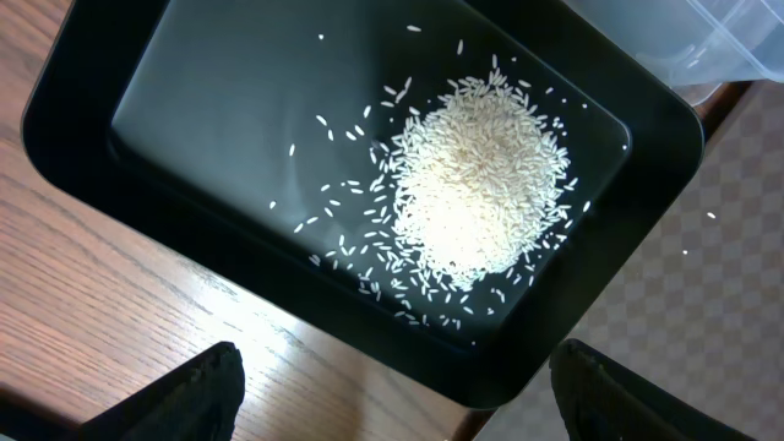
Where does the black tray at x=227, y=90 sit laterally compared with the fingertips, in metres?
0.086m to the left, roughly.
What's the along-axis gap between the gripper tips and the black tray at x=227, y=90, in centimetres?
14.2cm ahead.
